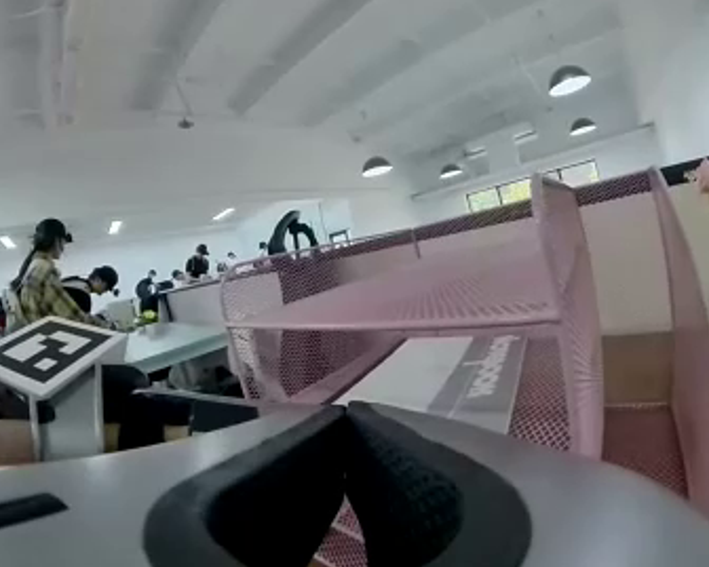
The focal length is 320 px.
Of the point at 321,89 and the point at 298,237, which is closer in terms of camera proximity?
the point at 298,237

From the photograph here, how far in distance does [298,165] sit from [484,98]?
3505 millimetres

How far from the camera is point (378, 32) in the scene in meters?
3.169

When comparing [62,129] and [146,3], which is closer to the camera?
[146,3]

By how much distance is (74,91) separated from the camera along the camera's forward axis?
2381 millimetres

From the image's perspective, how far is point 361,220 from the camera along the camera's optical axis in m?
5.819

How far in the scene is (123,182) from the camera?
3516 mm

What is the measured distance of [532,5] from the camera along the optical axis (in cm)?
264.5

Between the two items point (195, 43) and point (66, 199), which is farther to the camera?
point (66, 199)

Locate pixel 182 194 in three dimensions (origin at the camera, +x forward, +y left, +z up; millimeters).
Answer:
(4060, 2446, 1214)

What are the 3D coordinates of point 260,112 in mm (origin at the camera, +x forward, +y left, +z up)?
(4501, 1506, 2699)

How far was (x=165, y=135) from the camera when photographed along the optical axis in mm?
3770

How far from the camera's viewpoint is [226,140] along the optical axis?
4.358 m

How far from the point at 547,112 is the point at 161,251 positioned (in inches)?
288.95

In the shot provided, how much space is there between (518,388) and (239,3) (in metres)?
3.728

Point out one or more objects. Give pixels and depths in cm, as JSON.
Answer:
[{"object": "notebook", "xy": [450, 376], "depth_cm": 24.9}]

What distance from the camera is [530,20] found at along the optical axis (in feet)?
9.527

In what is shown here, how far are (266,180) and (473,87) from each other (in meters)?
3.751
